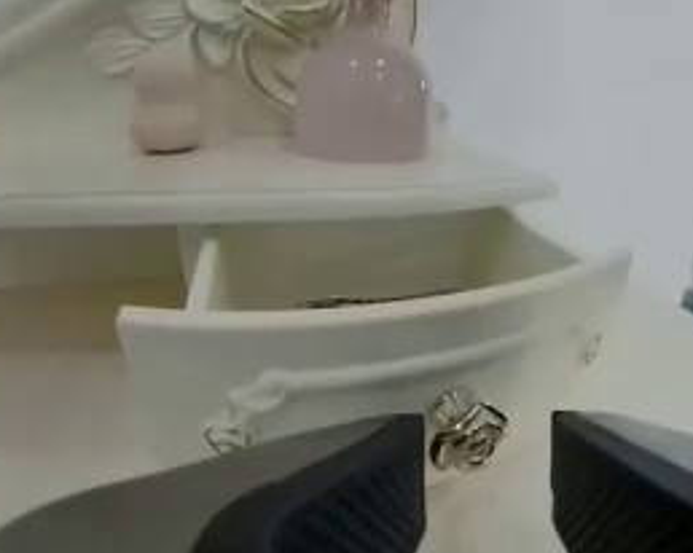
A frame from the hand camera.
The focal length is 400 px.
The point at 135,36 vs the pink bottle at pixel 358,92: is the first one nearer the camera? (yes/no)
No
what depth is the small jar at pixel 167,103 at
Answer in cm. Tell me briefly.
Close to 20.3 centimeters.
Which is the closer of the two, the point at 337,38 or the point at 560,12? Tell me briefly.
The closer one is the point at 337,38.
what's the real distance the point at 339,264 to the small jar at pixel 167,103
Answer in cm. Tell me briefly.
Best guess: 12.5 centimeters.
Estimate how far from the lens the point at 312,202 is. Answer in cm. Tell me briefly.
About 15.3 centimeters from the camera.
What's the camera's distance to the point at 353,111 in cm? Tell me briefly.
19.5 centimeters from the camera.
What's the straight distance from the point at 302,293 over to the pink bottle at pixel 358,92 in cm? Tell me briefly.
I get 10.2 centimeters.
